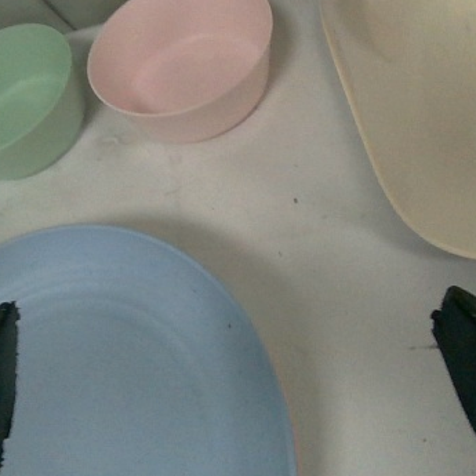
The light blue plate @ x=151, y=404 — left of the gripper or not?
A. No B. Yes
B.

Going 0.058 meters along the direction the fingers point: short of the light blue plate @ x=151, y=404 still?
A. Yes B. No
A.

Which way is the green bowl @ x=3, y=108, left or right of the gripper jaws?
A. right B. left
B.

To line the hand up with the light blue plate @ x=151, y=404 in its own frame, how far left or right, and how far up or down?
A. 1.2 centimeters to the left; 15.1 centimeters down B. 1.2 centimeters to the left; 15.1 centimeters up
A.

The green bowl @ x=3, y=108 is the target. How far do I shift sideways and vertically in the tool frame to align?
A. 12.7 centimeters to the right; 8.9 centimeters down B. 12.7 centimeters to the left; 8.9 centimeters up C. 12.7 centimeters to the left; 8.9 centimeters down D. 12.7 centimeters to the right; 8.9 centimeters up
C.

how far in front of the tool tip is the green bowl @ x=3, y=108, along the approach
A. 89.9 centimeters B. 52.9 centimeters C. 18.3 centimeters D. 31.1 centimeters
D.

